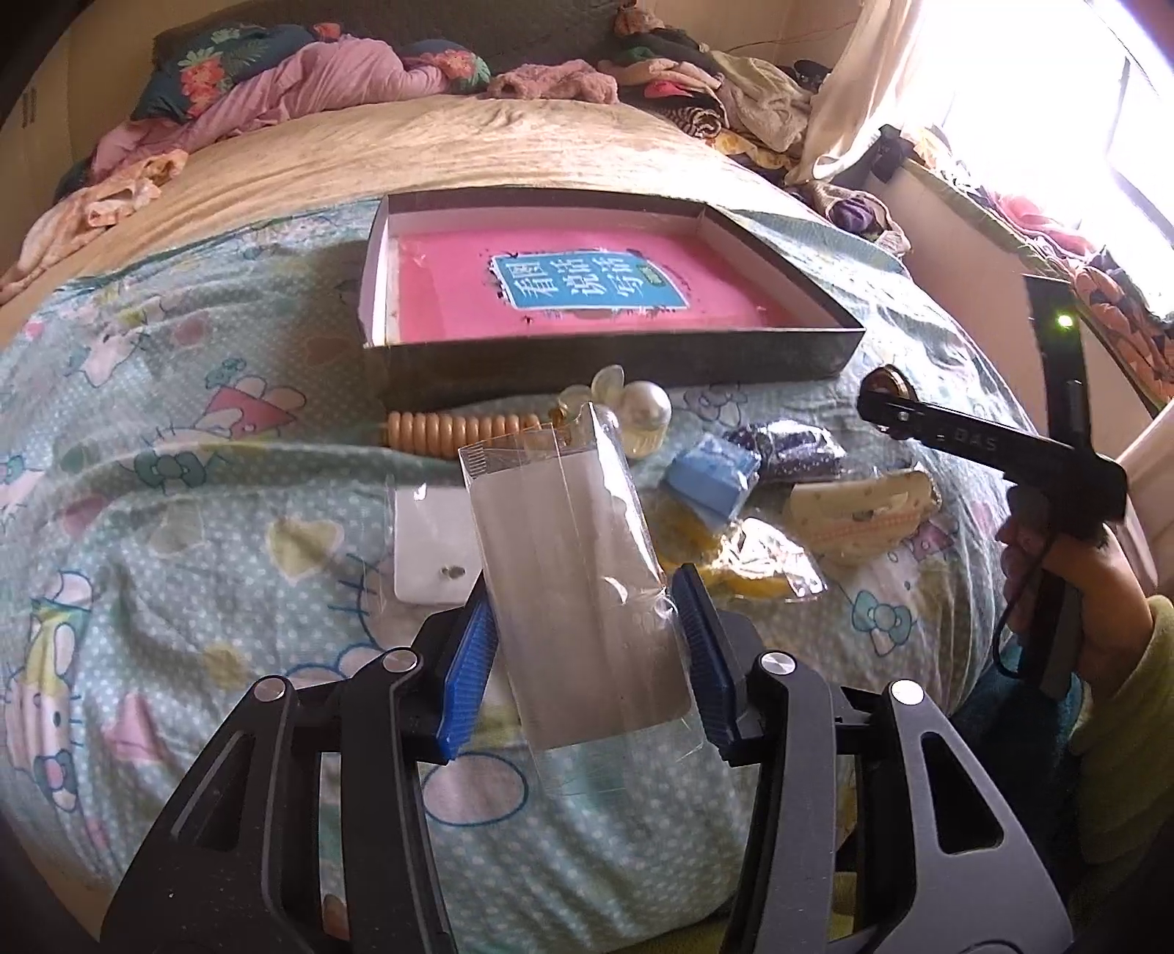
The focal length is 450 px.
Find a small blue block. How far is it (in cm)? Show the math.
Position in the image: (712, 469)
Endpoints: (688, 449), (745, 502)
Span in pixels = √((745 − 688)² + (502 − 449)²) = 78 px
Physical span ≈ 3.0 cm
Depth = focal length × physical span ÷ span in pixels = 450 × 3.0 ÷ 78 = 17.3 cm
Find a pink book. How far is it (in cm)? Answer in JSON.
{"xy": [588, 293], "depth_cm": 27.5}
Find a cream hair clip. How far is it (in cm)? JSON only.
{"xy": [859, 513], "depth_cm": 17.9}
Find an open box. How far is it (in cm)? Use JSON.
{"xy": [617, 359], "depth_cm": 20.0}
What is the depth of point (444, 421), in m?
0.17
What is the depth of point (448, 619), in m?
0.09
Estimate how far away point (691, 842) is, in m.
0.12
